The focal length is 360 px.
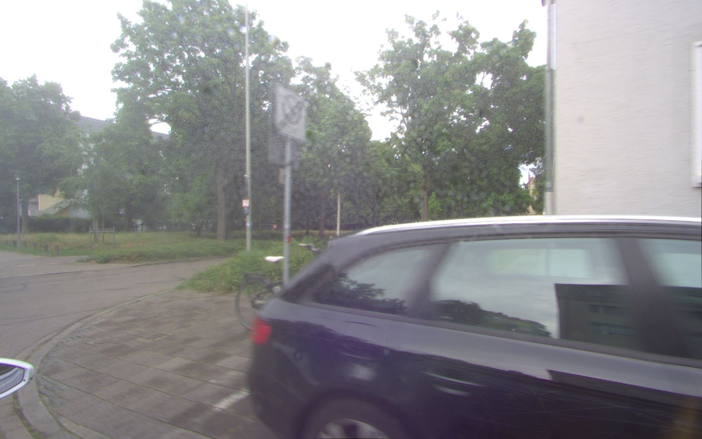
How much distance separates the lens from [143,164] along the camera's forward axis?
35.2 metres

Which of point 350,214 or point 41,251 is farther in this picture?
point 350,214

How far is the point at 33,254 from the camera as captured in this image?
1747 centimetres

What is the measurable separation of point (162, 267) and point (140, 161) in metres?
24.0

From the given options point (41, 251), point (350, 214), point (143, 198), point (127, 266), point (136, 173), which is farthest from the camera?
point (350, 214)

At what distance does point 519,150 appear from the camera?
16847mm

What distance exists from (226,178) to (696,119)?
20361 millimetres

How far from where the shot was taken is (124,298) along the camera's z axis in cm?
783

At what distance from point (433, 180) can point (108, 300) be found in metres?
20.2

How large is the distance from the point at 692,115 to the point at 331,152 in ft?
33.1

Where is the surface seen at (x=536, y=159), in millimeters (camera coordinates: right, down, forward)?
(9366, -3255, 18191)

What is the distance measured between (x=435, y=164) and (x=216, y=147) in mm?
13795

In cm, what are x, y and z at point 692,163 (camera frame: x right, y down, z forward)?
(396, -70, 417)

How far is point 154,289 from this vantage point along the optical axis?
29.6 feet

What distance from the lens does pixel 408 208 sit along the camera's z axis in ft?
222

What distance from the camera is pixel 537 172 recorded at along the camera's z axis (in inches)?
2891

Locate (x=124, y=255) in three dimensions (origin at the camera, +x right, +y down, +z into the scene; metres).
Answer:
(-10.12, 1.25, 16.04)

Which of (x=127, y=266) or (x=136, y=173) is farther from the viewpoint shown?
(x=136, y=173)

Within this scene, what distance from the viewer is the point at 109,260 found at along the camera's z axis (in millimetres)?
15643

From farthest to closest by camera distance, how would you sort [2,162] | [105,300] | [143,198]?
[143,198], [2,162], [105,300]

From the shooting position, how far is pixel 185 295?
7.85 metres

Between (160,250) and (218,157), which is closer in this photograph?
(160,250)

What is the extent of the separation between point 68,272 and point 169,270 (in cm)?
353
